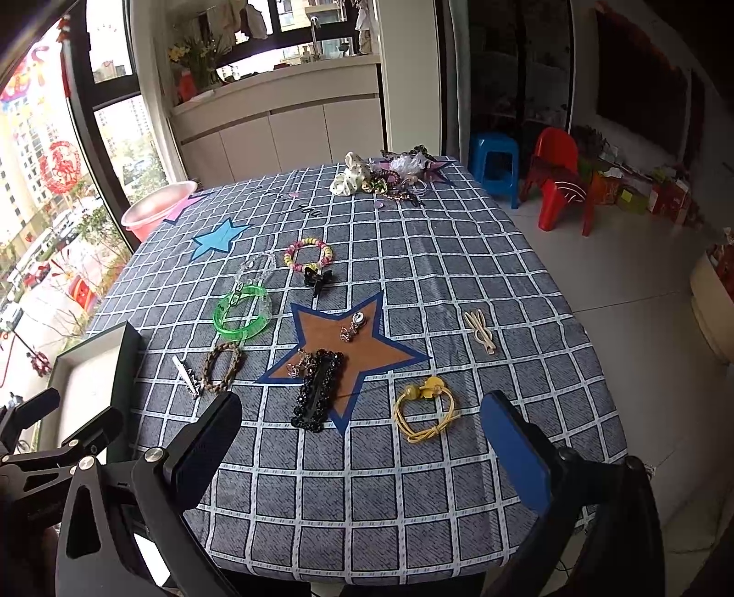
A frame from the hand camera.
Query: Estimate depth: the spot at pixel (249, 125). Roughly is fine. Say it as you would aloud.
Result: One thousand one hundred sixty millimetres.
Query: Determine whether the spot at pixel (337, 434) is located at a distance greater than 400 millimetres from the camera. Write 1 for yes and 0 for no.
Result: 0
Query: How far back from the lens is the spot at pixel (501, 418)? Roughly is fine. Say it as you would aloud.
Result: Eighty-five millimetres.
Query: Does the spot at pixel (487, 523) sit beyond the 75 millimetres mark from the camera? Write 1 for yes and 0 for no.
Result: 1
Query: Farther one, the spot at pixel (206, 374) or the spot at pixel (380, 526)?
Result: The spot at pixel (206, 374).
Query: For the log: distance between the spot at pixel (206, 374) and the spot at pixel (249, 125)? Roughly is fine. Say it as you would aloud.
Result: One thousand four hundred forty-three millimetres.
